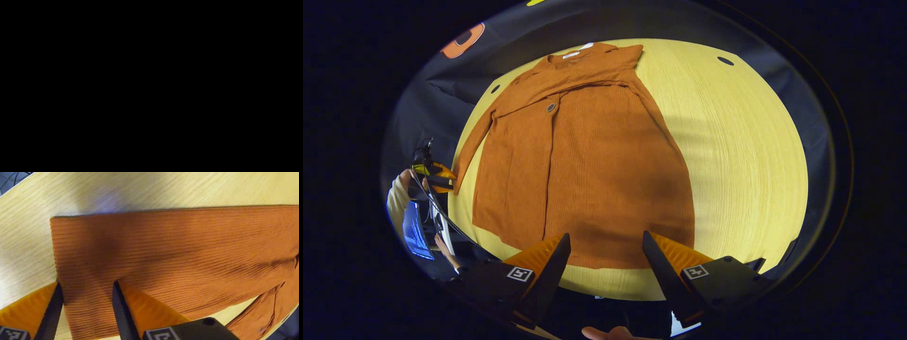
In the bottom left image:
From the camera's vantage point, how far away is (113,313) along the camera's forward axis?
0.500 ft

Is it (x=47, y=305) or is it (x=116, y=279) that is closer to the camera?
(x=47, y=305)

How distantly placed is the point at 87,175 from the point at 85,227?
1.68 inches

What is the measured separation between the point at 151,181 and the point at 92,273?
9.0 centimetres

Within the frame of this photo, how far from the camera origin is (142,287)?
152 millimetres

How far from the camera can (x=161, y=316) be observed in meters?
0.10

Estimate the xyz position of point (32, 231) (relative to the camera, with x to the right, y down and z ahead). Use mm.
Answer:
(-82, -17, 109)

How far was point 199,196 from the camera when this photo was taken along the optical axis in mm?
144

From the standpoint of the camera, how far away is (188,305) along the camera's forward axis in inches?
7.04

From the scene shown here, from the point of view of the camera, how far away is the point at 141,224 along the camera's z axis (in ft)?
0.43

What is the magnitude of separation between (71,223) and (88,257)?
31mm

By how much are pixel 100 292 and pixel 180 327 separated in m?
0.08

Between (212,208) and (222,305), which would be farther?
(222,305)

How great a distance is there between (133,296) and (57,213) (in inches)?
3.32

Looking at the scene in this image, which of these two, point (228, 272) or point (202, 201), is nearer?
point (202, 201)

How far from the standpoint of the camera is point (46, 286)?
11.9 cm

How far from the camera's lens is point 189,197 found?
141 mm

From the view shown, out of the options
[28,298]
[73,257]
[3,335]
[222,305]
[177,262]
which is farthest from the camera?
[222,305]

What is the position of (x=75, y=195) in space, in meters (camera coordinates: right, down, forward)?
(-0.050, -0.046, 0.110)

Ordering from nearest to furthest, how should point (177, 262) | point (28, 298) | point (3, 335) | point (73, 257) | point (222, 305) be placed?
point (3, 335)
point (28, 298)
point (73, 257)
point (177, 262)
point (222, 305)

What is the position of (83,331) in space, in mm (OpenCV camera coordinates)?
(-53, 83, 148)

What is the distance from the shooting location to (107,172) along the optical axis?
0.366 ft

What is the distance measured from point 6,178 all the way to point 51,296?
0.91m
